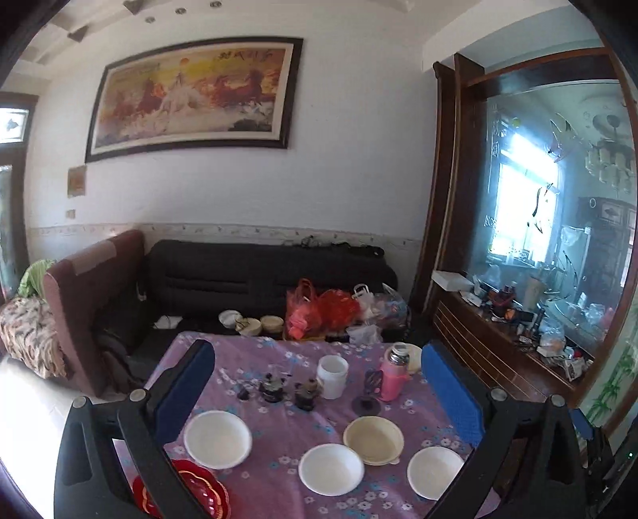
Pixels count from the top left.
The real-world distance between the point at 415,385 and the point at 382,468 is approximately 333 mm.
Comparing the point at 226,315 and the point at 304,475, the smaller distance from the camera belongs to the point at 304,475.
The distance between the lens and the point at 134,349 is 1081 mm.
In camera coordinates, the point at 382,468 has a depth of 419 mm.
